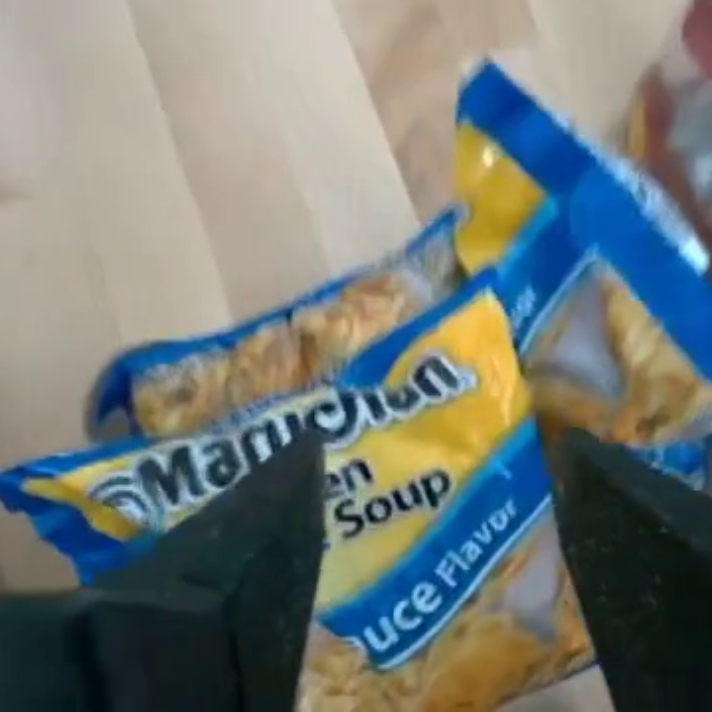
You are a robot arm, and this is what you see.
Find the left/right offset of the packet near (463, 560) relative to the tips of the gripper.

0.5 in right.

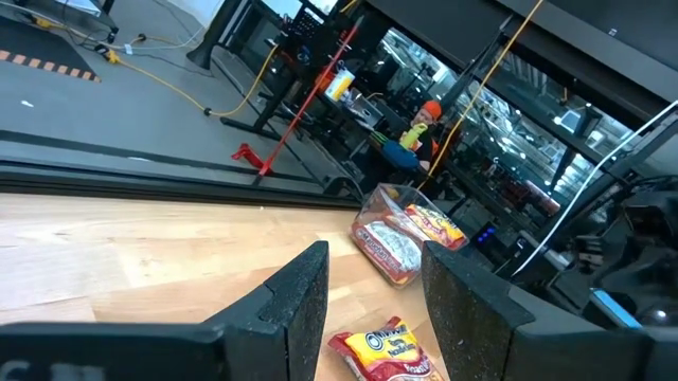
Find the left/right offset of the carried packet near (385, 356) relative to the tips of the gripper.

1.3 in right.

